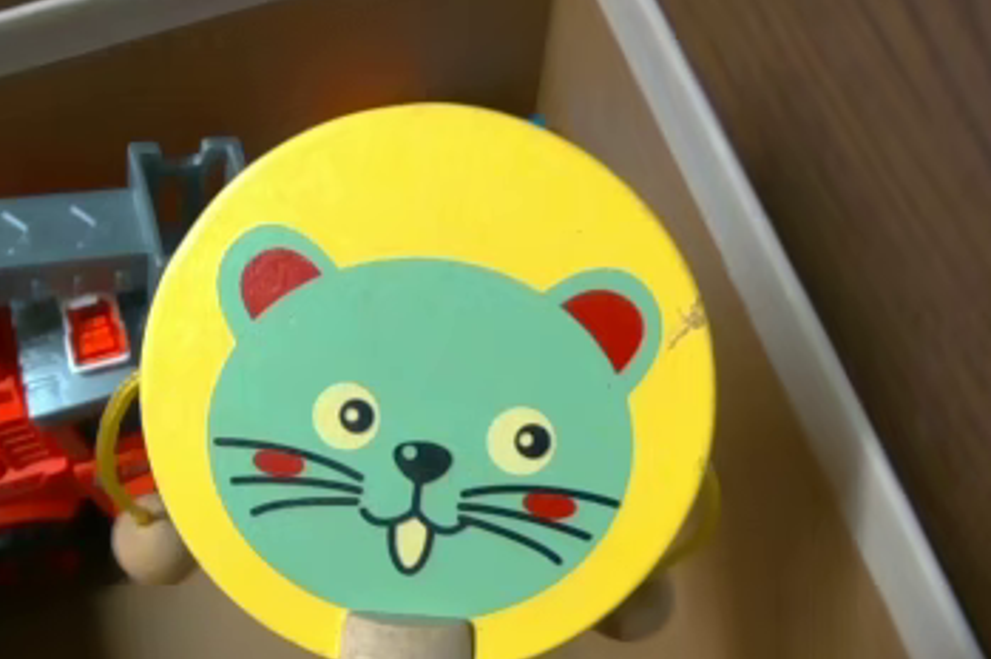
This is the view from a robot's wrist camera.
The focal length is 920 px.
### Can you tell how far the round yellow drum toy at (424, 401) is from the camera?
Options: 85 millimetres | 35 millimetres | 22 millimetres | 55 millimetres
85 millimetres

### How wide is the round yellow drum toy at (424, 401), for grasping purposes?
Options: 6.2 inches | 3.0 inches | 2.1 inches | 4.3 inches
2.1 inches

